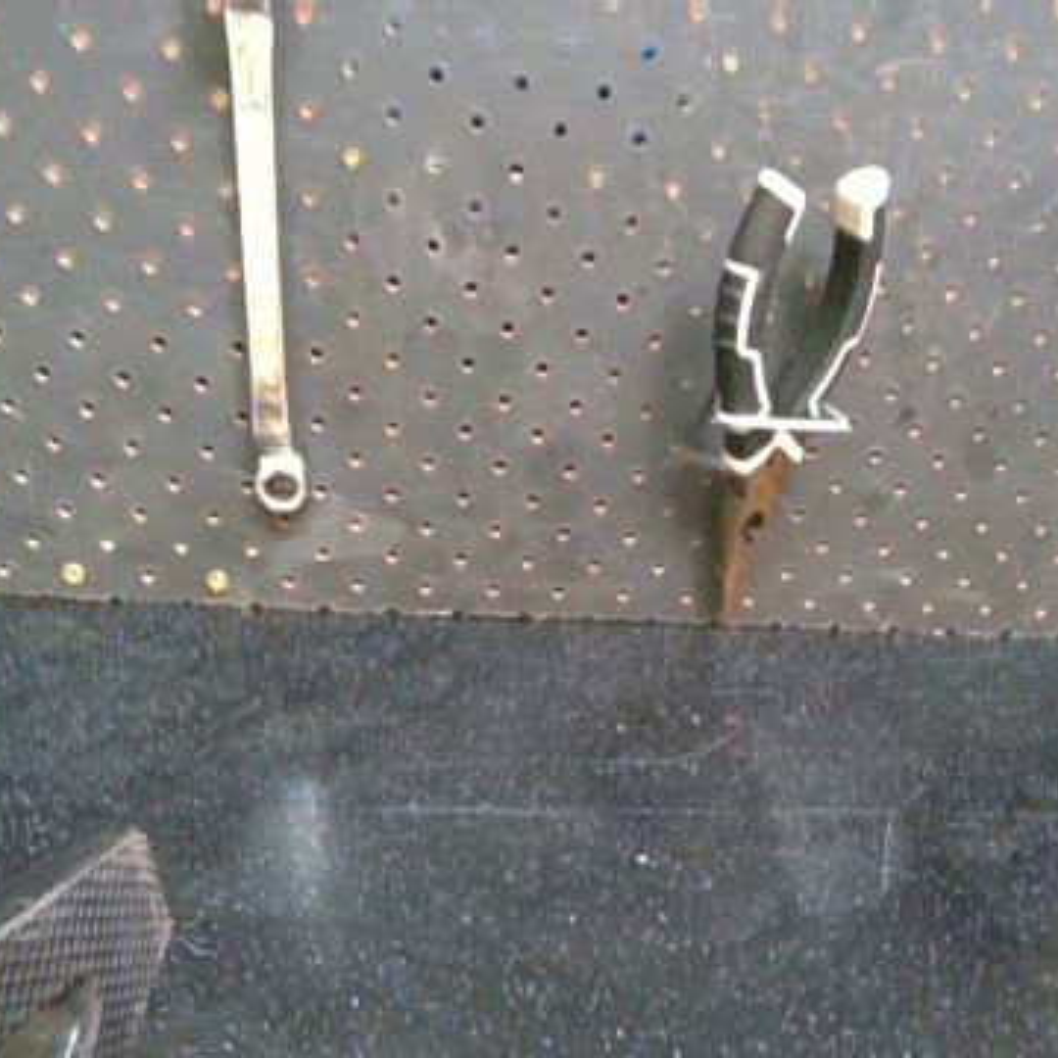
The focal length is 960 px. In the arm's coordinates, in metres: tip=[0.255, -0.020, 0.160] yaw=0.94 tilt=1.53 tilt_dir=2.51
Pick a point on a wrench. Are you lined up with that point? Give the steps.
Wrench: at (248, 86)
Spot straight below the gripper: below the picture
Gap right in the picture ≈ -0.128 m
Gap up in the picture ≈ 0.241 m
Picture right, in the arm's axes = (cos(yaw), sin(yaw)) = (cos(0.94), sin(0.94)) = (0.590, 0.808)
Picture up, in the arm's axes = (-sin(yaw), cos(yaw)) = (-0.808, 0.590)
Move = gap right * picture right + gap up * picture up = -0.128 * (0.590, 0.808) + 0.241 * (-0.808, 0.590) = (-0.270, 0.039) m
Goal = tip + move = (0.255, -0.020) + (-0.270, 0.039) = (-0.015, 0.019) m
Distance to move = sqrt((-0.270)^2 + 0.039^2) = 0.273 m
Lined up (within 0.02 m)? 0.273 >= 0.02, so no
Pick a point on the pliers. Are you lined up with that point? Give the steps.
Pliers: at (765, 383)
Spot straight below the gripper: below the picture
Gap right in the picture ≈ 0.045 m
Gap up in the picture ≈ 0.243 m
Picture right, in the arm's axes = (cos(yaw), sin(yaw)) = (cos(0.94), sin(0.94)) = (0.590, 0.808)
Picture up, in the arm's axes = (-sin(yaw), cos(yaw)) = (-0.808, 0.590)
Move = gap right * picture right + gap up * picture up = 0.045 * (0.590, 0.808) + 0.243 * (-0.808, 0.590) = (-0.170, 0.180) m
Goal = tip + move = (0.255, -0.020) + (-0.170, 0.180) = (0.085, 0.160) m
Distance to move = sqrt((-0.170)^2 + 0.180^2) = 0.248 m
Lined up (within 0.02 m)? 0.248 >= 0.02, so no
